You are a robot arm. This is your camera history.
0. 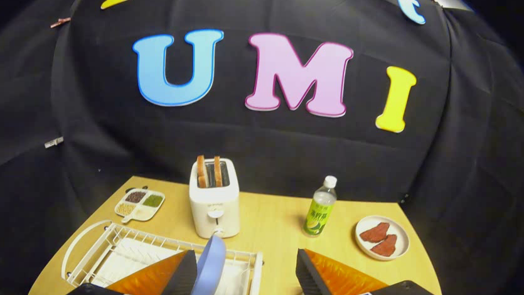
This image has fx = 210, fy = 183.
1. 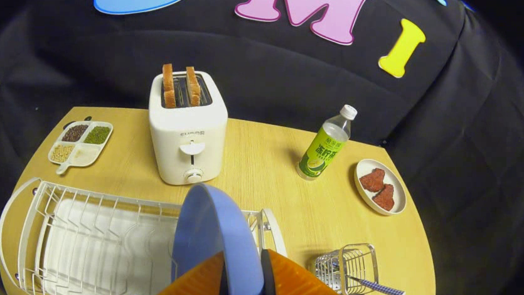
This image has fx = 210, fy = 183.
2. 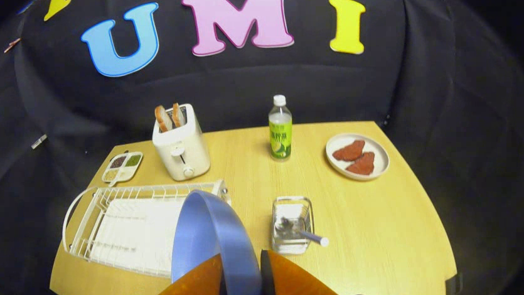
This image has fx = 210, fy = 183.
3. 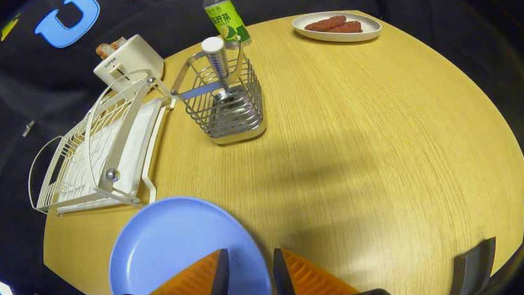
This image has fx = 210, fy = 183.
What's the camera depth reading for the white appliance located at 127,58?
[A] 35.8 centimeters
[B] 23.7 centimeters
[A] 35.8 centimeters
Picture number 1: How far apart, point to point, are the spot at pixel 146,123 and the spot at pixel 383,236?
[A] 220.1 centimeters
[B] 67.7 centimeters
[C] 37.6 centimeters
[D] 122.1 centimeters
[B] 67.7 centimeters
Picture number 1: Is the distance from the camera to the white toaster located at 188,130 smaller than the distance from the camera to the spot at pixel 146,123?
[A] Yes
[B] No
[A] Yes
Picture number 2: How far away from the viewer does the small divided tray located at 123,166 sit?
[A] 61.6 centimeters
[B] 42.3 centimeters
[A] 61.6 centimeters
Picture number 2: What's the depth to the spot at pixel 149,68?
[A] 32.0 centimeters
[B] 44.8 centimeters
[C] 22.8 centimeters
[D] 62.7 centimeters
[D] 62.7 centimeters
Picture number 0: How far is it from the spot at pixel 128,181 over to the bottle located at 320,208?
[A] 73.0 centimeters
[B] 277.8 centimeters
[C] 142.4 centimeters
[A] 73.0 centimeters
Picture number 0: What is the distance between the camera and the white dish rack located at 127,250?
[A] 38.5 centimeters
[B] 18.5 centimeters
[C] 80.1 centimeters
[A] 38.5 centimeters
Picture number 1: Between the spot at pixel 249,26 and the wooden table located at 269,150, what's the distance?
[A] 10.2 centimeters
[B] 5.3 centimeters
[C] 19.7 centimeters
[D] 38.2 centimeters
[D] 38.2 centimeters
